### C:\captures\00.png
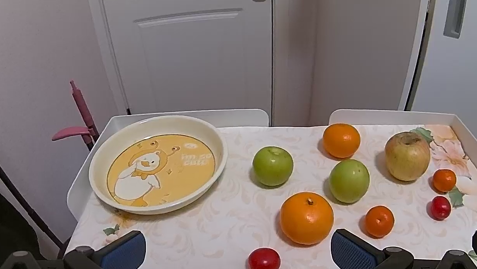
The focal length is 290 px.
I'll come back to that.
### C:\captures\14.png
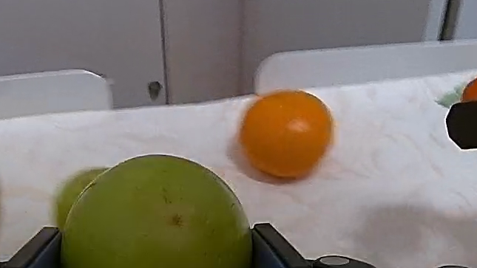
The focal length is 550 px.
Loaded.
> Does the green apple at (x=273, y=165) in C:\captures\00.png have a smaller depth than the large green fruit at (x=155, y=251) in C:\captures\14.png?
No.
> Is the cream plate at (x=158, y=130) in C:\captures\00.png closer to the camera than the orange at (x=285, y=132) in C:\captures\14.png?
No.
